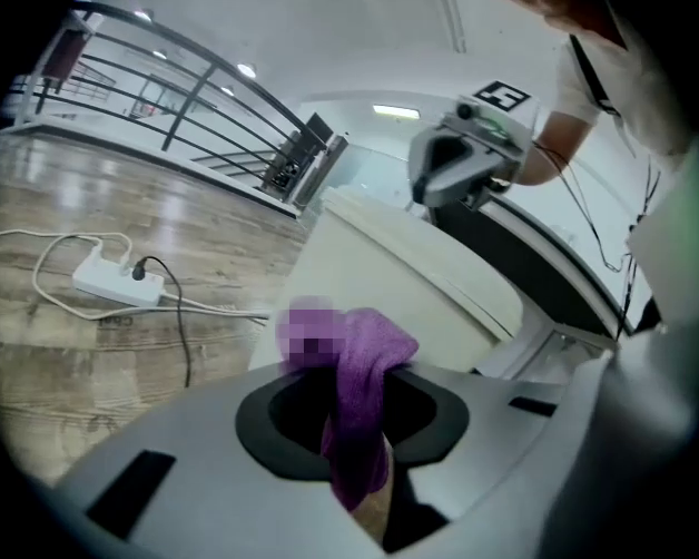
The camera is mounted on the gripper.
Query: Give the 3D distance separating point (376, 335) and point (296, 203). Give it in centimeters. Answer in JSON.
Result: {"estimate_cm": 240.5}
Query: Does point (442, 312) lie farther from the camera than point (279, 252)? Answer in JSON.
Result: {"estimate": false}
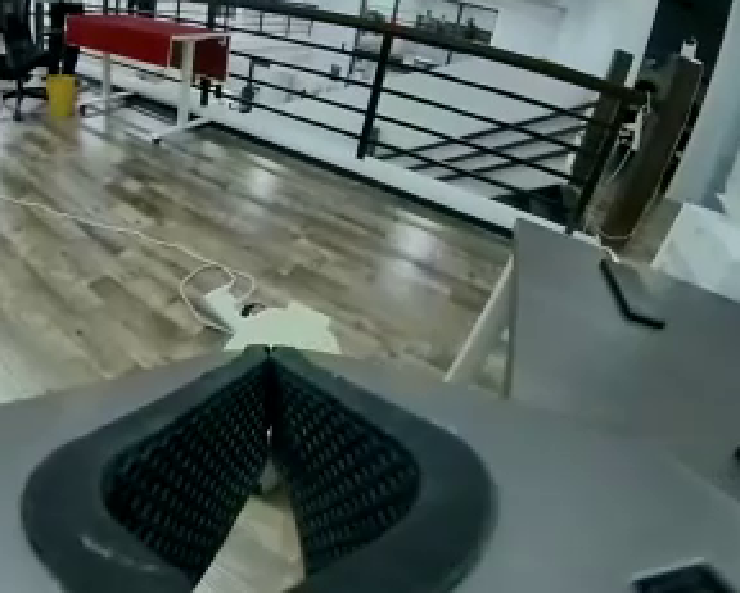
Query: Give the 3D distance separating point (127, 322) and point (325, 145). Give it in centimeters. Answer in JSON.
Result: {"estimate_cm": 194.4}
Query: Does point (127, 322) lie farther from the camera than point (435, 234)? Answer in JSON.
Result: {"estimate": false}
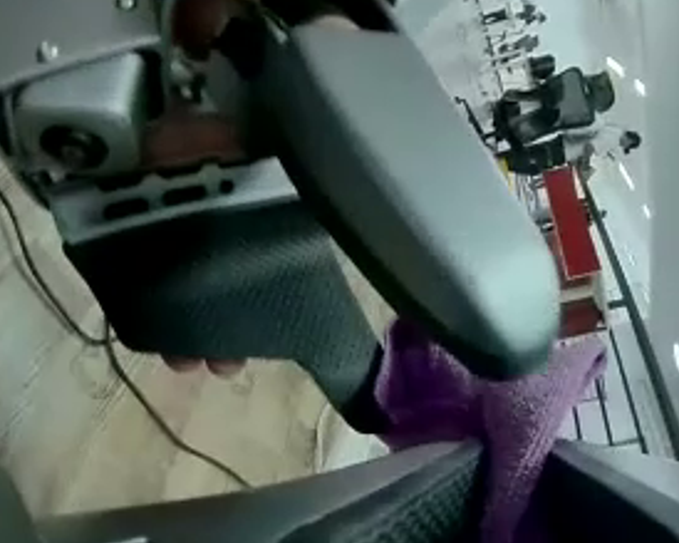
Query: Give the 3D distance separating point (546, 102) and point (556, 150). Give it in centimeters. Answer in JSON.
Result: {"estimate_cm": 46.5}
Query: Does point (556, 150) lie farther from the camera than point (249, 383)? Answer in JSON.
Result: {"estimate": true}
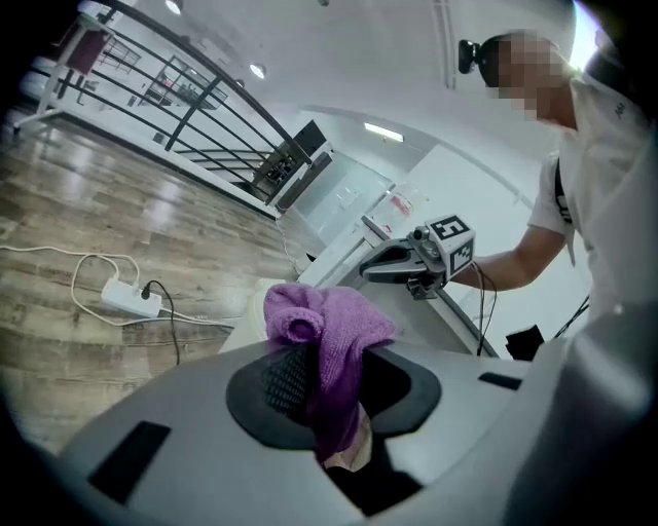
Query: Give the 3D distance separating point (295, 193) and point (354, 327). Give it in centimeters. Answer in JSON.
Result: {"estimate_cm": 245.8}
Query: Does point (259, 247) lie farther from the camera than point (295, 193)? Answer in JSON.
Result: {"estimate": false}
